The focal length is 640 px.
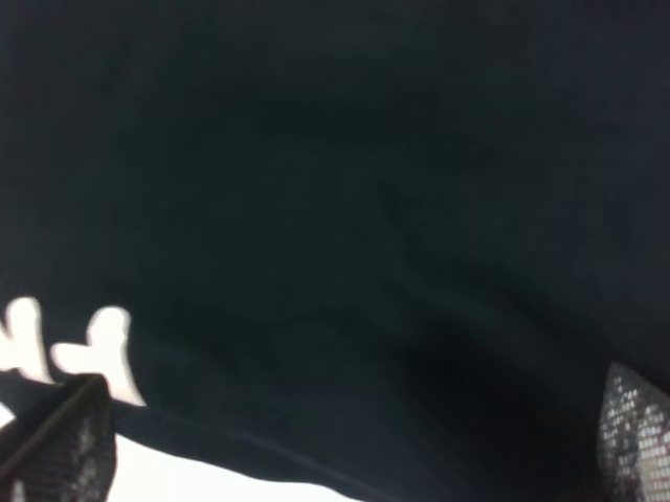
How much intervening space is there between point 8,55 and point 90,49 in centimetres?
3.2

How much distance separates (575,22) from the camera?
0.179 metres

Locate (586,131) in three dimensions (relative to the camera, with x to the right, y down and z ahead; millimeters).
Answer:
(73, -35, 187)

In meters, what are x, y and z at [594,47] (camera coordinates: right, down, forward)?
(0.072, -0.057, 0.180)

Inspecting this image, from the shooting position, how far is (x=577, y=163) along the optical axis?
0.626ft

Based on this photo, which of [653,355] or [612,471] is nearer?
[612,471]

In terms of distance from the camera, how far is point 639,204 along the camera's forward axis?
19.0 centimetres

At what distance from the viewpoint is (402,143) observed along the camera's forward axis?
0.201 m

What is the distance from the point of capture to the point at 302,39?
7.79 inches

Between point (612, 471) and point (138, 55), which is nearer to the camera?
point (612, 471)

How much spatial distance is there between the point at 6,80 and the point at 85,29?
0.038m

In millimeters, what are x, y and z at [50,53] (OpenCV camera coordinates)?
(-98, -67, 219)

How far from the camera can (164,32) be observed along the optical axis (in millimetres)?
208

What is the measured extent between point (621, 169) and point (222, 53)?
5.01 inches

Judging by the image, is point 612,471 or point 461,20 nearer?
point 612,471

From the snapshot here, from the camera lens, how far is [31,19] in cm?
21.7

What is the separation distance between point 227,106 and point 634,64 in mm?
123

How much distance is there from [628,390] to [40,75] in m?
0.207

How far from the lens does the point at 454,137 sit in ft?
0.646

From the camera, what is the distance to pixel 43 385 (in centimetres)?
26.1

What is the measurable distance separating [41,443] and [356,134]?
0.446 ft
